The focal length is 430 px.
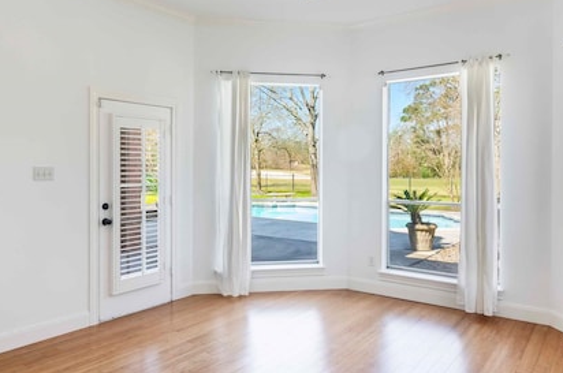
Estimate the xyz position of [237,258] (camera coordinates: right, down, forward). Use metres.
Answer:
(-0.48, 0.77, 4.72)

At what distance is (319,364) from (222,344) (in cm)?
81

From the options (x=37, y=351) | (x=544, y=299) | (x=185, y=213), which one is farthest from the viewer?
(x=185, y=213)

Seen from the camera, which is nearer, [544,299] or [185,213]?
[544,299]

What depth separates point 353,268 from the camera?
5.07 m

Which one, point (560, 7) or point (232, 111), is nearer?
point (560, 7)

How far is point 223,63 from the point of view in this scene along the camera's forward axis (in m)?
4.77

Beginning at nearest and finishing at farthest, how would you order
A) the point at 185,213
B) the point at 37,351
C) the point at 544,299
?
the point at 37,351 → the point at 544,299 → the point at 185,213

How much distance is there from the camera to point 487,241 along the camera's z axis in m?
4.11

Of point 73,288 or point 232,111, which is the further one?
point 232,111

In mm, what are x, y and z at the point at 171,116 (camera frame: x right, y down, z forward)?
(-1171, -745, 4552)

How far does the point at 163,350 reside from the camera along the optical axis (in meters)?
3.41

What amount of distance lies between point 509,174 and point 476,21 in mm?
1529

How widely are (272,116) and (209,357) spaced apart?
2.71m

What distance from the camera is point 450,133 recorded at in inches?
177

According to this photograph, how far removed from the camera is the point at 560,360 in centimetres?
329

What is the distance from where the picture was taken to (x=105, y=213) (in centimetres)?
401

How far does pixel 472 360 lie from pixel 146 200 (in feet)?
10.4

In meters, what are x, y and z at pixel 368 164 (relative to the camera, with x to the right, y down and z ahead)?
(0.98, -0.25, 4.90)

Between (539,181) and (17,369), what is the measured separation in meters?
4.47

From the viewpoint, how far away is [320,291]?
4971 mm

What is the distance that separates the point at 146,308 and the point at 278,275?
4.73ft

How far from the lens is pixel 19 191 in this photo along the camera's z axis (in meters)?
3.38
